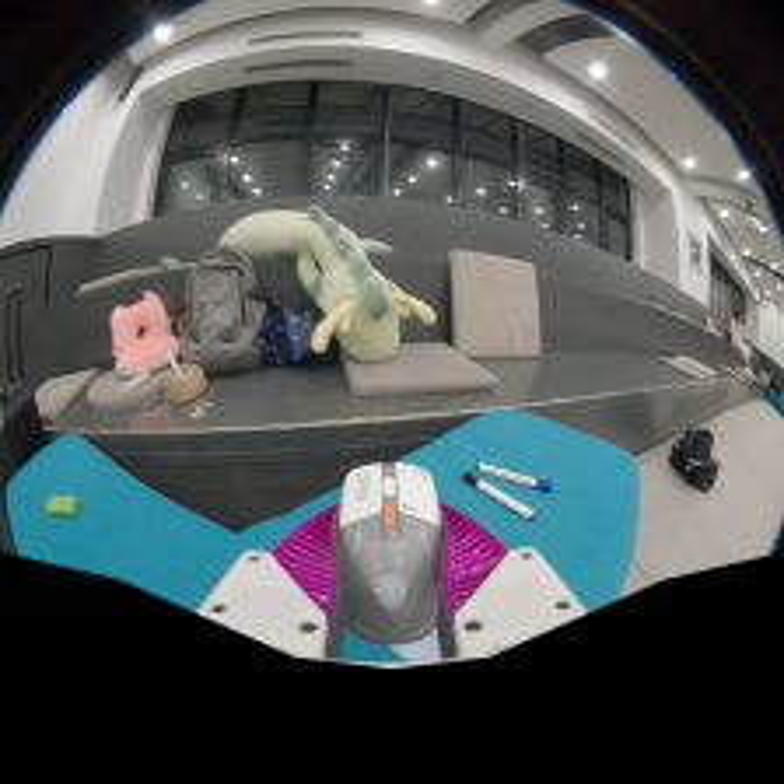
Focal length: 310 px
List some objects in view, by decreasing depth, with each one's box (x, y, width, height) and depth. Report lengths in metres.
1. gray seat cushion: [448, 248, 94, 109]; 1.234 m
2. dark blue bag: [259, 298, 63, 70]; 0.992 m
3. gray seat cushion: [343, 343, 154, 53]; 0.958 m
4. gray backpack: [178, 248, 88, 126]; 0.904 m
5. pink plush toy: [108, 290, 70, 88]; 0.875 m
6. green dragon plush toy: [217, 206, 221, 158]; 0.873 m

